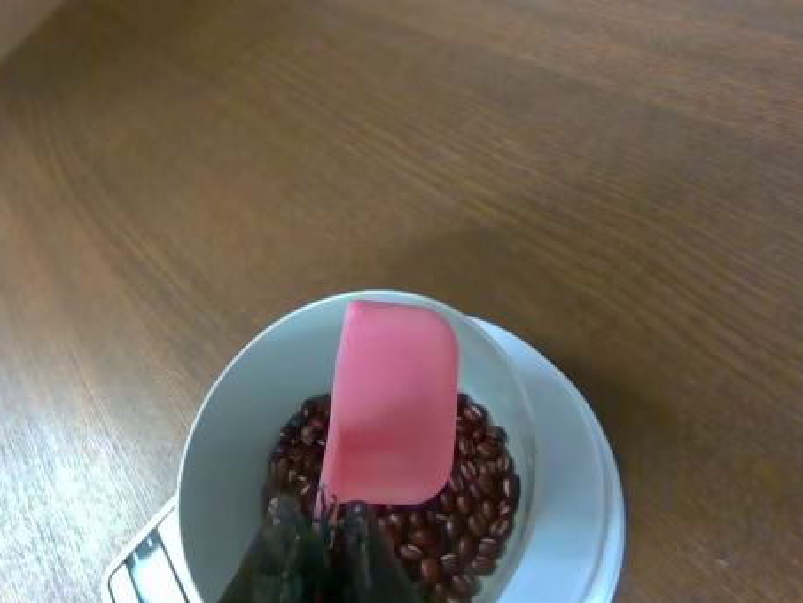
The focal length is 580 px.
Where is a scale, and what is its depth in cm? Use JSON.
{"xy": [555, 600], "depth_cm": 17.8}
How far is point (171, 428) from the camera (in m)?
0.33
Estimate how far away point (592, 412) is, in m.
0.23
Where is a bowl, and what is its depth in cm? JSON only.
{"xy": [279, 373], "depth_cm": 22.2}
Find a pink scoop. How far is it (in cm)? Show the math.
Location: (390, 446)
Opposite edges: (381, 503), (408, 306)
Apparent span = √((408 - 381)² + (503 - 306)²) = 199 px
True span ≈ 3.5 cm
Distance = focal length × true span / apparent span = 580 × 3.5 / 199 = 10.2 cm
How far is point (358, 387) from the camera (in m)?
0.10
